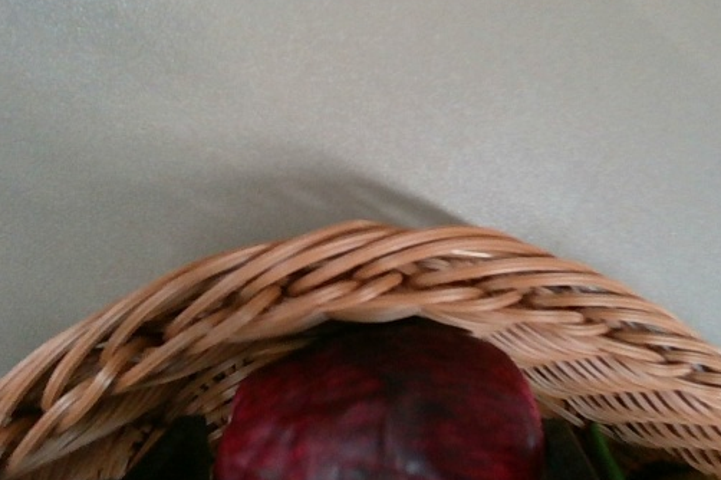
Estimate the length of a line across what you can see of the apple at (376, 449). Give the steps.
Real span ≈ 7.5 cm
Edge pixels: (217, 449), (543, 449)
Span in pixels = 543 - 217 = 326 px
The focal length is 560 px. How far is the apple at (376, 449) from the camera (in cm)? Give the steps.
Depth = focal length * real span / span in pixels = 560 * 7.5 / 326 = 12.9 cm
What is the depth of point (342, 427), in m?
0.121
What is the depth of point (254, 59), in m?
0.163
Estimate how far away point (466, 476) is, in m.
0.117
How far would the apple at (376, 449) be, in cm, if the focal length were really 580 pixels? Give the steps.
Depth = focal length * real span / span in pixels = 580 * 7.5 / 326 = 13.3 cm
